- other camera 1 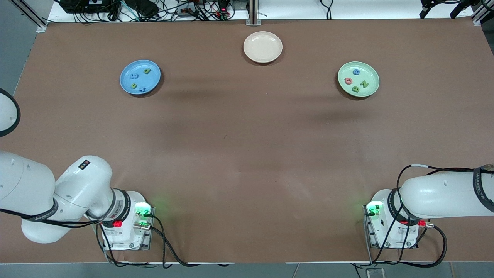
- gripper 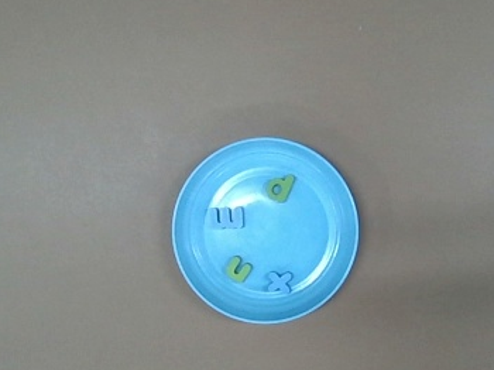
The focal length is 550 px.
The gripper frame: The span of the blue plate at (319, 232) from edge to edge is 202 mm.
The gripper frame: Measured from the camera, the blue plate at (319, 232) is 604 mm away.
